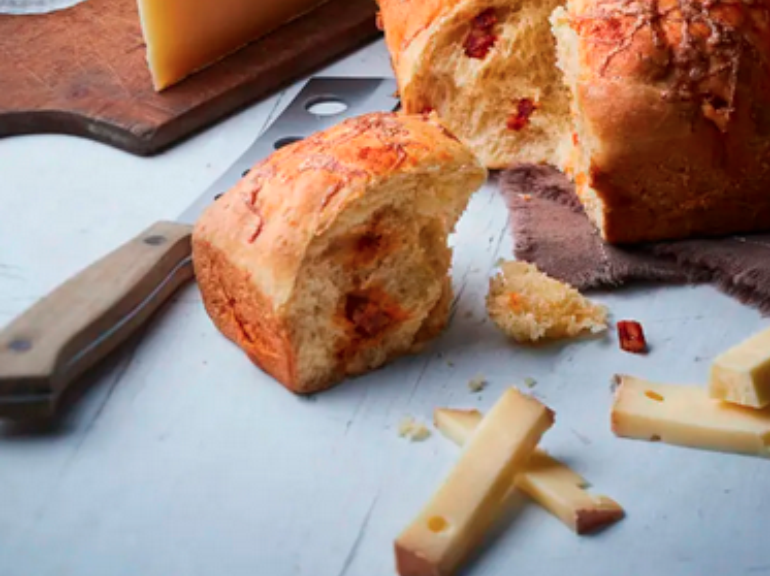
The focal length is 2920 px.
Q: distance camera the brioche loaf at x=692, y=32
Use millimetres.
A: ~938 millimeters
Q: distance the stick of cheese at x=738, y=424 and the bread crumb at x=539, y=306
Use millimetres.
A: ~81 millimeters
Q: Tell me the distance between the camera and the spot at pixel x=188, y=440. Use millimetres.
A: ~863 millimeters
